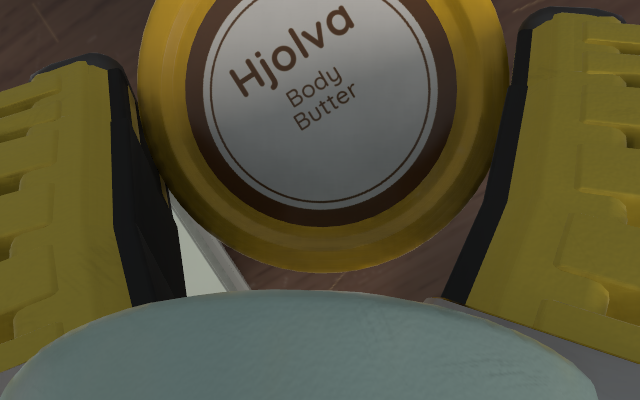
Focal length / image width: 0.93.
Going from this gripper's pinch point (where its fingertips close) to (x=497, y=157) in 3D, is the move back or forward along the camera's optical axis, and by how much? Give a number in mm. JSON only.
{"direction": "back", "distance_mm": 34}

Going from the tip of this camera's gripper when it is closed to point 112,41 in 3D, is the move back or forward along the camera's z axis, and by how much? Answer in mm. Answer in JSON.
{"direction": "forward", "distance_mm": 101}

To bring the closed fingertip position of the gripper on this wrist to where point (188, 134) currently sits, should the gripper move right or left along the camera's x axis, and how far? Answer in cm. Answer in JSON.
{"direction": "left", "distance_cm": 2.6}

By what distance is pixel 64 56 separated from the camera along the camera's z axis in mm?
221

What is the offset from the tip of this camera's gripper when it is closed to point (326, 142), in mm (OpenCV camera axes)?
(1, 4, -4)

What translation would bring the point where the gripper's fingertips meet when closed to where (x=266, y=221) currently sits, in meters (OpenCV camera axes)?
(-0.011, 0.019, 0.001)

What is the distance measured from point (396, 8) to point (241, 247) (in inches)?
2.12

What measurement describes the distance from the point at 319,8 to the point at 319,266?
0.160 feet

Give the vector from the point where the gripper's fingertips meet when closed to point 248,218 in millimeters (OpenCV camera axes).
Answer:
(-15, 19, 1)

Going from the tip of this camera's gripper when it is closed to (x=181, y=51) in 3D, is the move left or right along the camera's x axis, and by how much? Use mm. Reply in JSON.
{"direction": "left", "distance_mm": 27}

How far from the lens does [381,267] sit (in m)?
0.224

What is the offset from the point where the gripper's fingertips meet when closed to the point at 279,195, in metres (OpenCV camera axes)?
(-0.008, 0.014, -0.001)

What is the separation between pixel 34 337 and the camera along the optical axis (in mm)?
68

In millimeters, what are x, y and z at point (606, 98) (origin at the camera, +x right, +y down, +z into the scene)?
(41, -14, 85)

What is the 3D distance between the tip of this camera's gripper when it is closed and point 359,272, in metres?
0.116

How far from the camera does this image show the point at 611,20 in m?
0.100

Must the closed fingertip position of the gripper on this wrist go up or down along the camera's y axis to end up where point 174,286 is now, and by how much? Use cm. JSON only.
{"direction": "down", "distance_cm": 2.9}

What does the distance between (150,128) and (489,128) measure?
6.4 centimetres

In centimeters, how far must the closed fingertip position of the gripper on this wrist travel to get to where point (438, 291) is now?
12.5

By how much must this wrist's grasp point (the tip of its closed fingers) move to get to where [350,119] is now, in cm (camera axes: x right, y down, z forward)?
(0.5, 0.0, -0.5)
